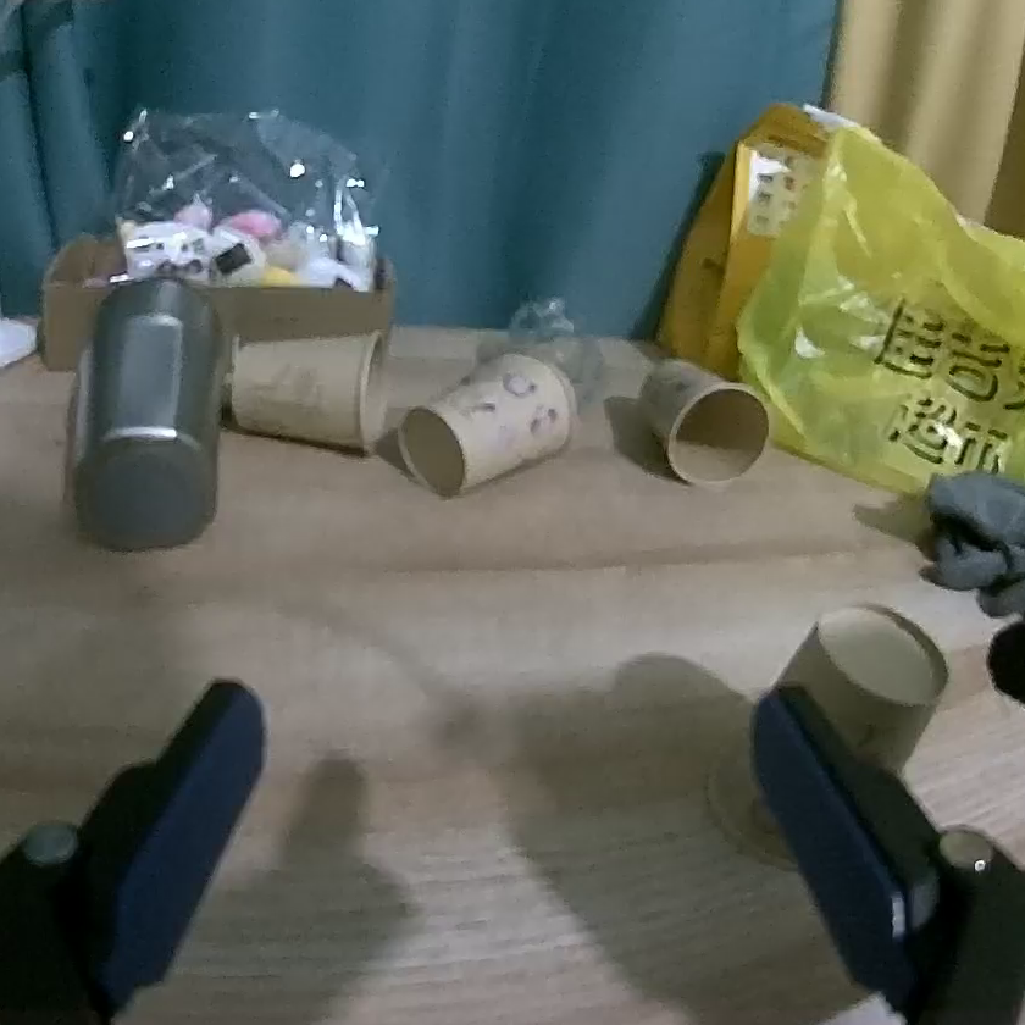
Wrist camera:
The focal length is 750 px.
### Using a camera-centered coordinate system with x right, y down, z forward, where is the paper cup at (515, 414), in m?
(0.010, -0.051, 0.410)

